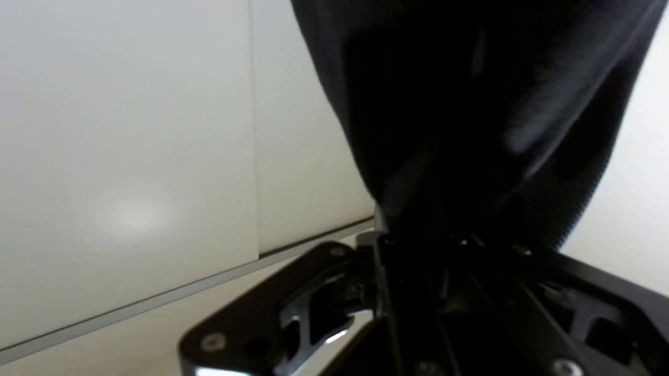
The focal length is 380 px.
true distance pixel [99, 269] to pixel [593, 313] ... 1.92m
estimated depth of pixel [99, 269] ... 1.65m
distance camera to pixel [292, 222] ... 2.32m
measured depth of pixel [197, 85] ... 1.74m
